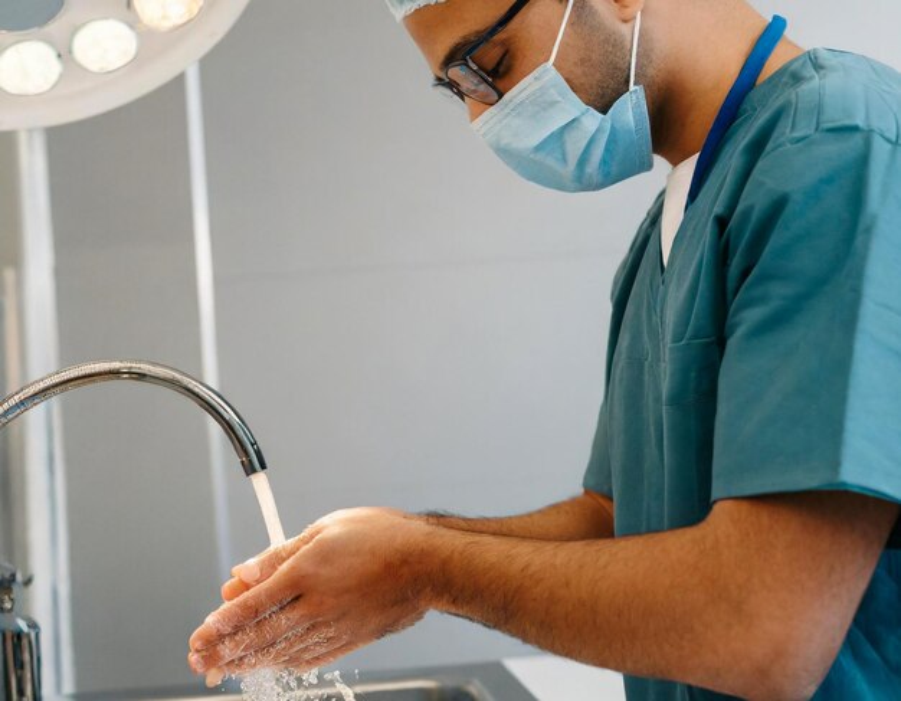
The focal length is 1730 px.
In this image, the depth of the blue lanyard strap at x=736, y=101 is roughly 1.30 m.
